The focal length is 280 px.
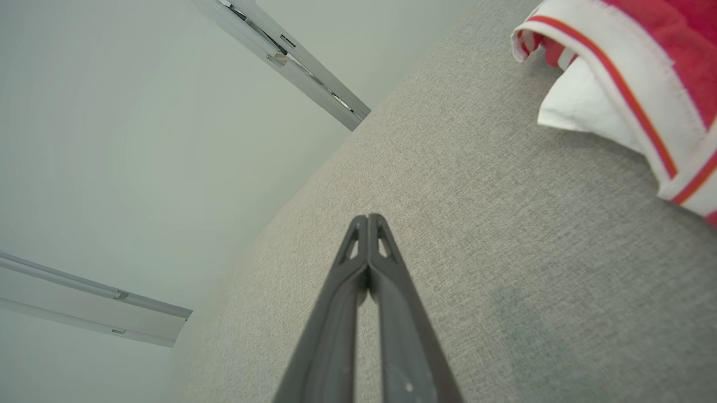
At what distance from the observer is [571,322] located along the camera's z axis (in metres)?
0.115

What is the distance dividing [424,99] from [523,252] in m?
0.192

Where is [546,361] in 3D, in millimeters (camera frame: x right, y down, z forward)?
(82, 70, 115)

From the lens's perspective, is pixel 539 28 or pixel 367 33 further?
pixel 367 33

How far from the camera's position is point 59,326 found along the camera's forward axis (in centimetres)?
79.3

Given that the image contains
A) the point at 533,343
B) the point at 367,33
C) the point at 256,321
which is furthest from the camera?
the point at 367,33

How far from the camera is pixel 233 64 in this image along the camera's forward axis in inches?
22.92

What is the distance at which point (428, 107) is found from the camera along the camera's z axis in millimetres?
266

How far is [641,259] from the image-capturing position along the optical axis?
0.107 meters

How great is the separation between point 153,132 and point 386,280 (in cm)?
76.7

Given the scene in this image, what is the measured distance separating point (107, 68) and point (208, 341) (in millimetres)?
579

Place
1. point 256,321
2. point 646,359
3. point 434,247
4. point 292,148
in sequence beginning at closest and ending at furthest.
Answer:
point 646,359
point 434,247
point 256,321
point 292,148

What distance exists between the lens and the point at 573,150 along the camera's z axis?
14.6 cm

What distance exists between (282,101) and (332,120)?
4.95 inches

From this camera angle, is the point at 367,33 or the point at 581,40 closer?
the point at 581,40

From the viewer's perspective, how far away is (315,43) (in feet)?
1.911

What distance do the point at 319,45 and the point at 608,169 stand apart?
0.591 m

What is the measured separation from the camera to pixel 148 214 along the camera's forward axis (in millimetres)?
765

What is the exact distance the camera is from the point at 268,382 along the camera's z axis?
9.62 inches

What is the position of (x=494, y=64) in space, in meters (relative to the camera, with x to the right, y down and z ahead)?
(0.115, -0.114, 0.226)

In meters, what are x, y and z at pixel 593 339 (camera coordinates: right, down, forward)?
(0.096, 0.056, 0.108)

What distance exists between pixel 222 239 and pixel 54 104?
0.506 m

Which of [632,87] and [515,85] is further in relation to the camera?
[515,85]
